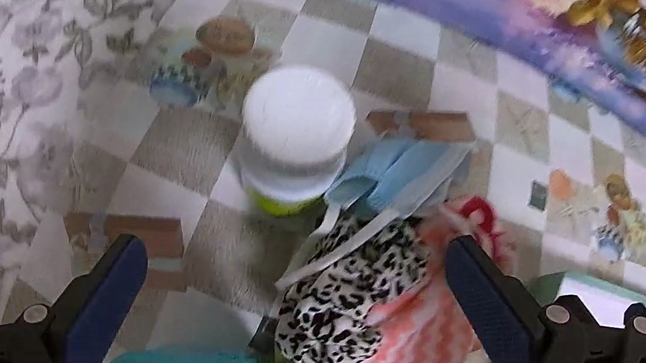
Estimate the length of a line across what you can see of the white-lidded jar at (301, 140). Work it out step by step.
Actual size ≈ 4.4 cm
Opposite edges: (244, 136), (347, 145)
Apparent size = √((347 - 244)² + (145 - 136)²) = 103 px
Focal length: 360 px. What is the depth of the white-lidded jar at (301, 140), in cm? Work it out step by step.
Distance from the camera = focal length · actual size / apparent size = 360 · 4.4 / 103 = 15.4 cm
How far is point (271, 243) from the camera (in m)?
0.231
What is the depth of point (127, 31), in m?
0.299
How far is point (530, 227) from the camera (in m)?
0.244
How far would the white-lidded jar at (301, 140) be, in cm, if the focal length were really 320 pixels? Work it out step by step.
Distance from the camera = focal length · actual size / apparent size = 320 · 4.4 / 103 = 13.7 cm
